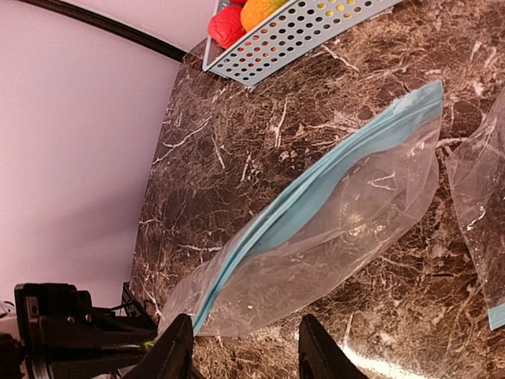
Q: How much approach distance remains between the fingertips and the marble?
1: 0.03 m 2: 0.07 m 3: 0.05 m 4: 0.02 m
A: 3
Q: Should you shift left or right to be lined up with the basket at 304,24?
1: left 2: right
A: 2
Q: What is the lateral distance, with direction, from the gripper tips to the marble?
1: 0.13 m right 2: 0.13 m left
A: 1
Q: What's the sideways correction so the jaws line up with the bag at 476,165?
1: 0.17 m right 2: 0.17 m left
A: 1
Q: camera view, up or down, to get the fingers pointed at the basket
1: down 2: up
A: 2
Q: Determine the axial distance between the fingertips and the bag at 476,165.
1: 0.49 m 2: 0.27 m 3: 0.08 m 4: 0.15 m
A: 3
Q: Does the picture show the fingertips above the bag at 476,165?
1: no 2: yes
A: 1
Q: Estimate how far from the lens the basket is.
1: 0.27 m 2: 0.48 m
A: 1
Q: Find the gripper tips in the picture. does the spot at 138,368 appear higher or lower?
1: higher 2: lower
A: 2
